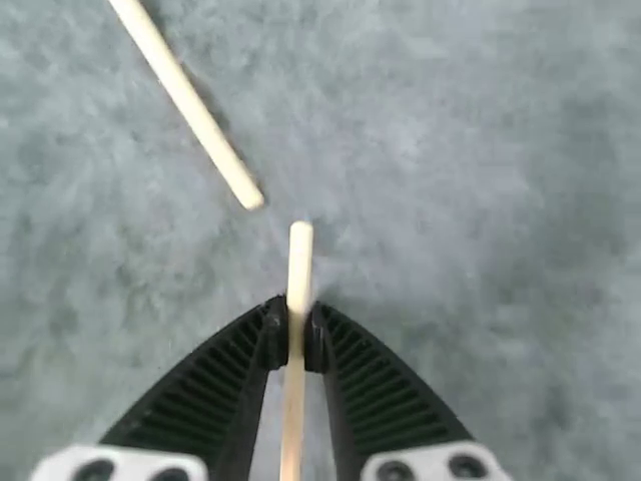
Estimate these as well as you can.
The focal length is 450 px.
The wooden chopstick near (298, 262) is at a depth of 13.5 cm.
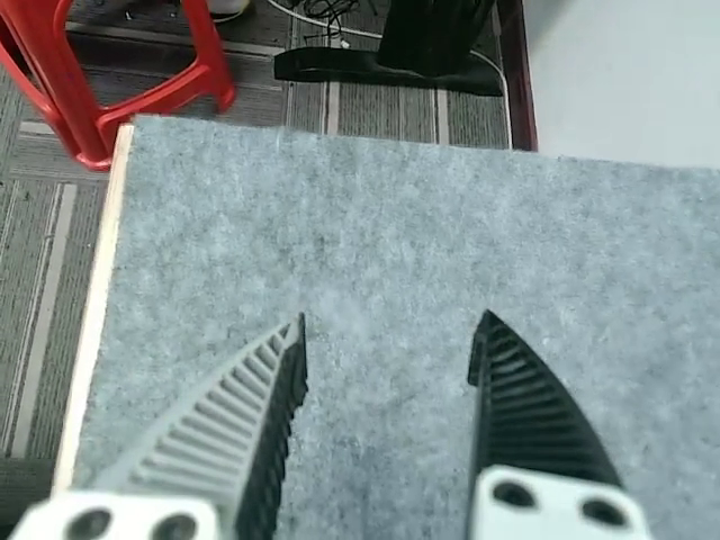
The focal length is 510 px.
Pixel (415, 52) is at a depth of 98.5 cm.
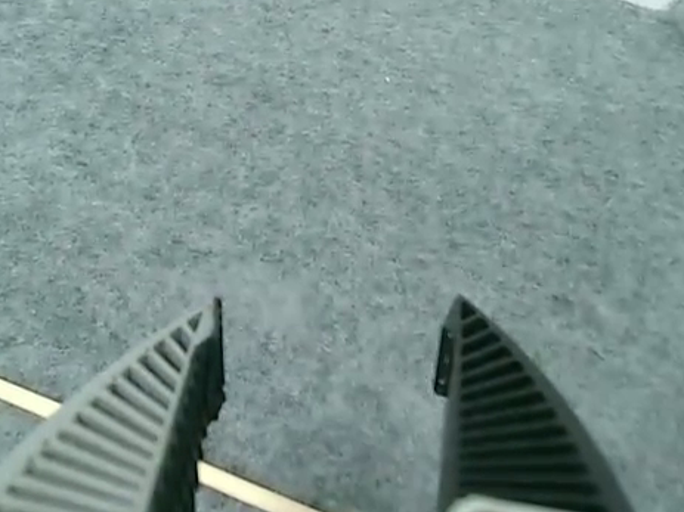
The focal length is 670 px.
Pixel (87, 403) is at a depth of 9.5 cm.
